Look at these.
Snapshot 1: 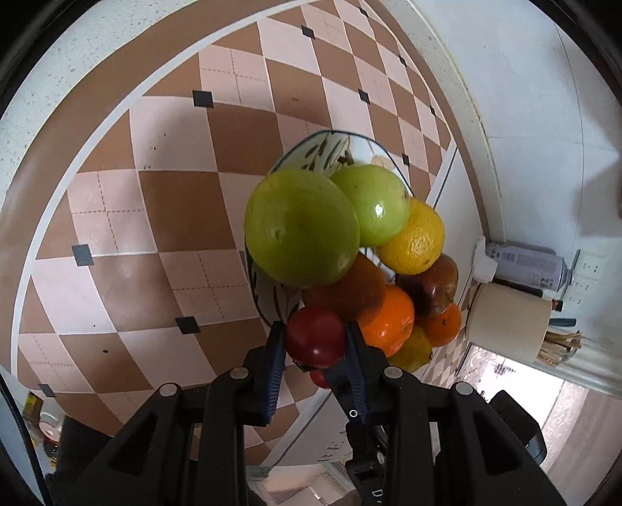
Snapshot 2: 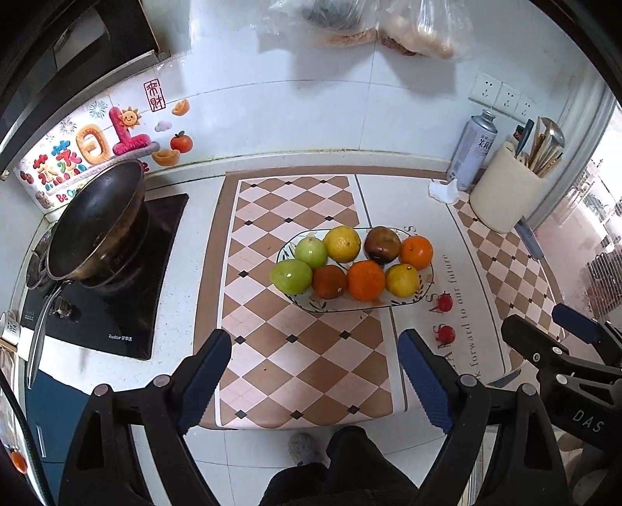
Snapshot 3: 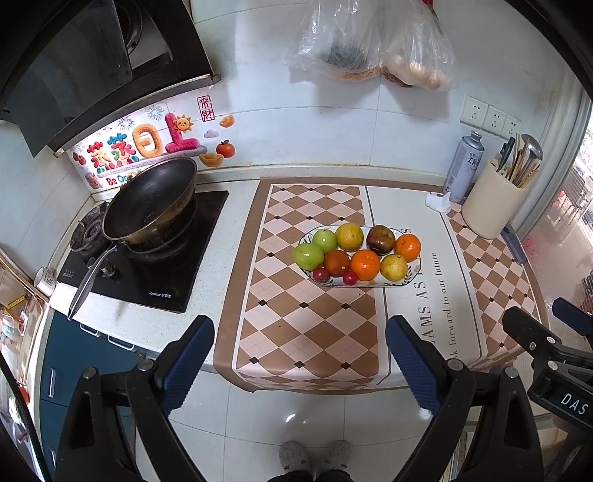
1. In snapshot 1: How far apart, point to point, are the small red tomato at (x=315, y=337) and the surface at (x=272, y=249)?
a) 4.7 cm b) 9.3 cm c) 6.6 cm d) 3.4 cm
a
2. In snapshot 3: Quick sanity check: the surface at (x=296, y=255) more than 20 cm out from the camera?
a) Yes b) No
a
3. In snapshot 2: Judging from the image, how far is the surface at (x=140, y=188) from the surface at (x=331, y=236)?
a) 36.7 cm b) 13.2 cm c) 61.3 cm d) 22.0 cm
a
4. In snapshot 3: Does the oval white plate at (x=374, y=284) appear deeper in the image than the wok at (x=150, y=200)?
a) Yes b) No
b
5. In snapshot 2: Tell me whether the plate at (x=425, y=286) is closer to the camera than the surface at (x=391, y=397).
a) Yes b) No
b
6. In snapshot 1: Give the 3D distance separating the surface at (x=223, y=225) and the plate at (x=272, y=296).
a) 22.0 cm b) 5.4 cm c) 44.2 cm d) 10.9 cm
b
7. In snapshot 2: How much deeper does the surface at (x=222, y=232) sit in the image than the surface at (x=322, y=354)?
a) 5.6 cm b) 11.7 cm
b
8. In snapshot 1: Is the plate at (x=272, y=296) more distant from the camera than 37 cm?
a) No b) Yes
a
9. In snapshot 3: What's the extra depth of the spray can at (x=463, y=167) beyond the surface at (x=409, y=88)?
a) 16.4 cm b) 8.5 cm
b
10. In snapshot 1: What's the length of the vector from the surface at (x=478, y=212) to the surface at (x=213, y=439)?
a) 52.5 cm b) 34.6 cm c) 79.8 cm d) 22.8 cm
a
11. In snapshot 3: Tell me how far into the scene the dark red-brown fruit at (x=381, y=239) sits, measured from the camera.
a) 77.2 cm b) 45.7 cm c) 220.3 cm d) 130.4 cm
b
